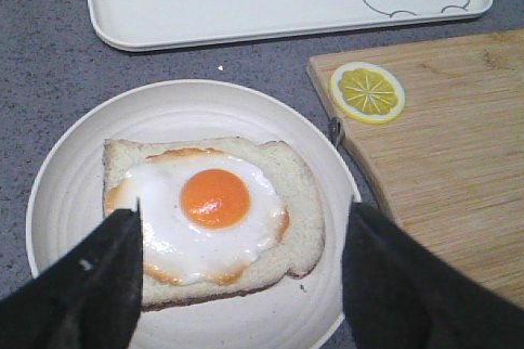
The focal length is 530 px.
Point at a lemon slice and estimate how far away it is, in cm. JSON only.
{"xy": [366, 91], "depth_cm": 39.9}
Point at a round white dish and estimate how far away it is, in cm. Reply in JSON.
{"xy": [224, 345], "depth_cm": 29.1}
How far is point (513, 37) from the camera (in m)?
0.472
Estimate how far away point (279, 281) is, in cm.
31.8
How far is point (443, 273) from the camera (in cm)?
8.5
